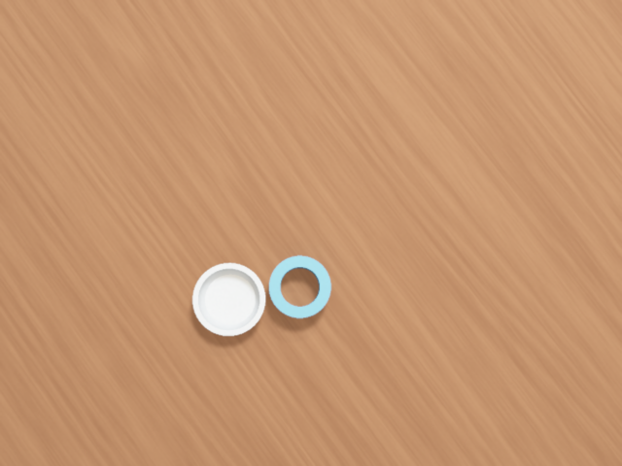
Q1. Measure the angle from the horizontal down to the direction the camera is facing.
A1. 84°

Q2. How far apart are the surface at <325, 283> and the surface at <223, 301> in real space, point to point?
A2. 0.085m

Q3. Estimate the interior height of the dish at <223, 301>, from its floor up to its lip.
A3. 0.012m

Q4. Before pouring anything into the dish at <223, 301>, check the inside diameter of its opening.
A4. 0.050m

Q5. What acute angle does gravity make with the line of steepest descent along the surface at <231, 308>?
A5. 90°

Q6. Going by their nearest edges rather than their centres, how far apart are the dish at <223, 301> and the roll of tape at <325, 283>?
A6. 0.004m

